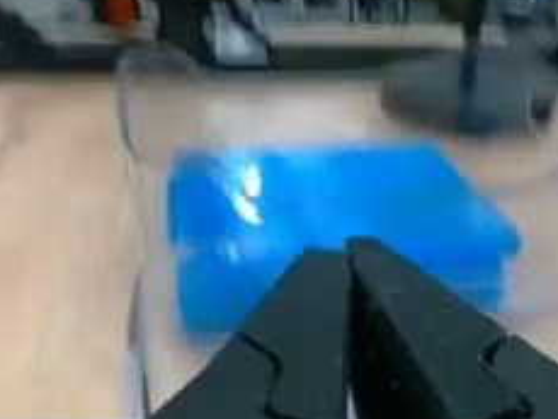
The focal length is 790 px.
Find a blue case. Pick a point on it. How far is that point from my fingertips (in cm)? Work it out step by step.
Where the fingertips would meet: at (349, 267), depth ~ 10.9 cm
Blue case: at (268, 202), depth ~ 44.3 cm
Forward = object depth - fingertip depth = 44.3 - 10.9 = 33.4 cm
Right of the fingertips ~ -1.3 cm
Down from the fingertips ~ 2.0 cm
Distance = sqrt(forward**2 + right**2 + down**2) = sqrt(33.4**2 + (-1.3)**2 + 2.0**2) = 33.5 cm
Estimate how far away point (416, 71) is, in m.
0.73
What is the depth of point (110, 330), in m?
0.40
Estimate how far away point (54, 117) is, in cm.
66.8
